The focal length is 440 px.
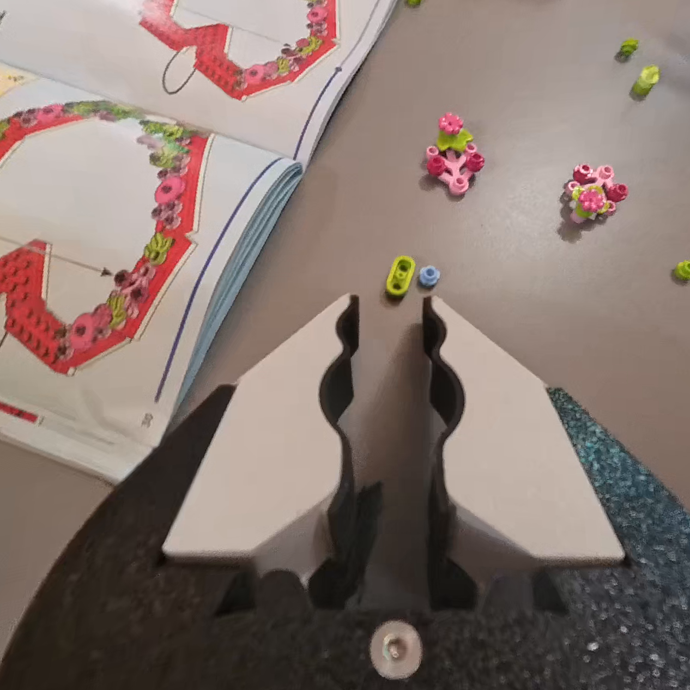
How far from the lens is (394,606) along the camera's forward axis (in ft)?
0.418

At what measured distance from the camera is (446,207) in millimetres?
173

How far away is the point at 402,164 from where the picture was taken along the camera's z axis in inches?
7.09

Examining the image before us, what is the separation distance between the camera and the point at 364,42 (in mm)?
200

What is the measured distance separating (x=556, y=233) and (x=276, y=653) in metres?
0.170

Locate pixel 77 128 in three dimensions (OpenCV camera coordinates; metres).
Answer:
(-0.092, -0.077, 0.166)

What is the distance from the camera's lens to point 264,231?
16.5 cm

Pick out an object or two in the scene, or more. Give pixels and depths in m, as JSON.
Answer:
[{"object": "instruction booklet", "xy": [94, 138], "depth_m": 0.164}, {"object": "grey desk", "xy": [604, 387], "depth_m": 0.146}]

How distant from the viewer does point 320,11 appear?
0.207 m

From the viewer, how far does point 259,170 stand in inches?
6.25

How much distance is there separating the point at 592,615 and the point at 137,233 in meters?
0.154

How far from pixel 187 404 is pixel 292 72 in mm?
141

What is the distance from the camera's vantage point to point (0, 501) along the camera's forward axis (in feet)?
0.465

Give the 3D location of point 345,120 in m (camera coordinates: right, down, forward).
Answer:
(0.002, -0.096, 0.188)
